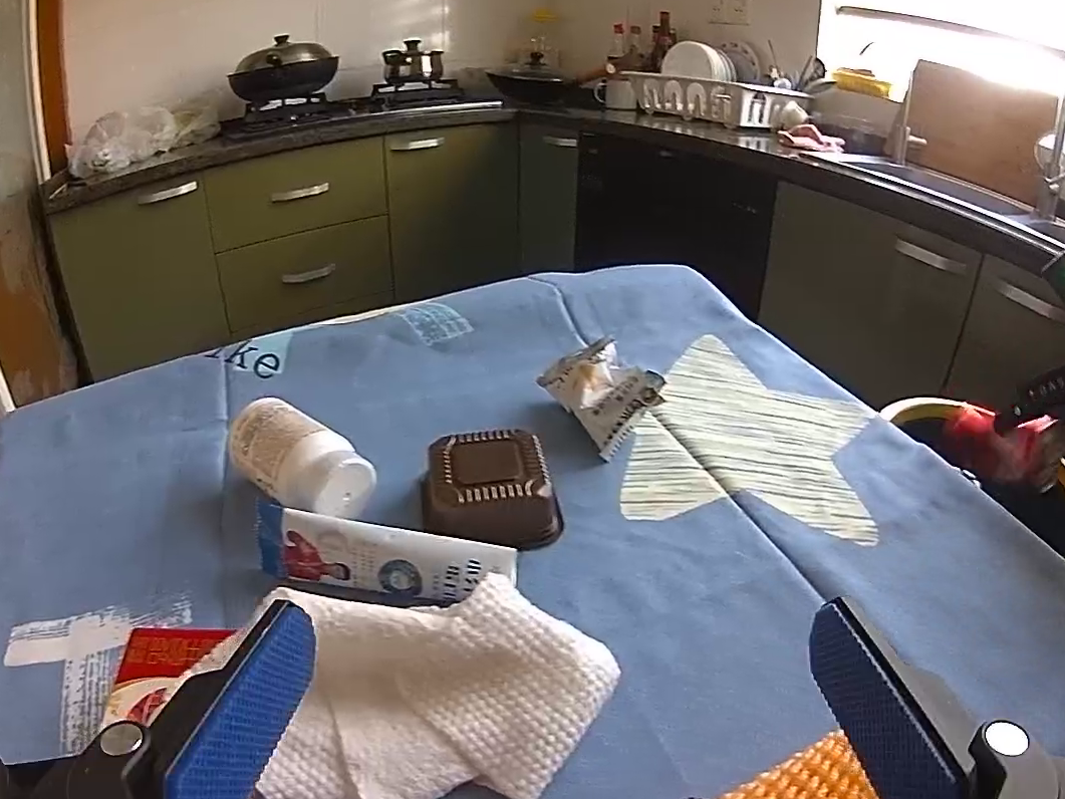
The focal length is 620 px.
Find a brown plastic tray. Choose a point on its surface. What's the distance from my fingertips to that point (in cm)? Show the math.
Where the fingertips would meet: pixel (551, 602), depth: about 13.1 cm
Brown plastic tray: pixel (491, 487), depth: about 28.6 cm
Forward = object depth - fingertip depth = 28.6 - 13.1 = 15.5 cm
Right of the fingertips: about -2.8 cm
Down from the fingertips: about -1.3 cm
Distance = sqrt(forward^2 + right^2 + down^2) = sqrt(15.5^2 + (-2.8)^2 + (-1.3)^2) = 15.8 cm
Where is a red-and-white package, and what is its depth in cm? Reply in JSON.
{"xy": [160, 662], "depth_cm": 18.0}
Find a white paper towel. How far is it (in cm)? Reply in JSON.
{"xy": [451, 703], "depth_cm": 19.9}
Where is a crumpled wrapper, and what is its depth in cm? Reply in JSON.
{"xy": [601, 386], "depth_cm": 36.7}
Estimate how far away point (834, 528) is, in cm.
30.1
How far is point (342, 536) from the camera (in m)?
0.252
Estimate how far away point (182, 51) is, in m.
1.309
